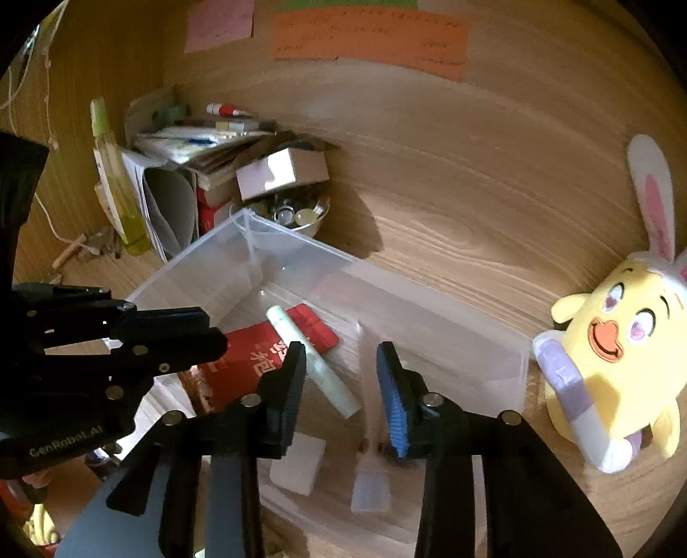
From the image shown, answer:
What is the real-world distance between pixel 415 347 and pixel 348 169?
19.5 centimetres

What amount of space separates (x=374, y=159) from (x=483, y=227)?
131 millimetres

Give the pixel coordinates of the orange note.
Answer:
(369, 36)

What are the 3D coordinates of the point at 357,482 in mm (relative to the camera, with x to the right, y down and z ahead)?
(13, 138, 148)

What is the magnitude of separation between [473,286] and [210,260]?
0.904 ft

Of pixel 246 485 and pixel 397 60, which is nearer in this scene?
pixel 246 485

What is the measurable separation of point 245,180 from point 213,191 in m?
0.04

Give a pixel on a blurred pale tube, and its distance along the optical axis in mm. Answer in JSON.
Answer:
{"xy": [367, 386], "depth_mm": 199}

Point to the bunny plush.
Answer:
[617,342]

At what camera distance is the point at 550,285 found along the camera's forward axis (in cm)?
22.3

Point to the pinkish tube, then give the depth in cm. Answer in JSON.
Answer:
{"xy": [371, 429], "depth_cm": 17.6}

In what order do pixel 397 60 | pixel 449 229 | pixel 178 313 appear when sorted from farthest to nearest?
1. pixel 449 229
2. pixel 397 60
3. pixel 178 313

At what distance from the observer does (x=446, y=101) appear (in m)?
0.18

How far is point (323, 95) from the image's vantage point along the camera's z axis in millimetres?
224

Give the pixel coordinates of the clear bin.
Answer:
(301, 253)

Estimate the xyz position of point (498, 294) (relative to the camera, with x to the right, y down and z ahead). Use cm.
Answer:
(18.5, 1.1, 26.8)

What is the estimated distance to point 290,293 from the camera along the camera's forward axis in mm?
257

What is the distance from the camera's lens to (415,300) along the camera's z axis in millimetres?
182

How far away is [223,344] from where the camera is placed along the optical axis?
124mm

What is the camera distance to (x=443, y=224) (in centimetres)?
25.7

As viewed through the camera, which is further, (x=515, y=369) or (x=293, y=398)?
(x=515, y=369)

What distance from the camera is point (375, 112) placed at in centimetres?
21.5
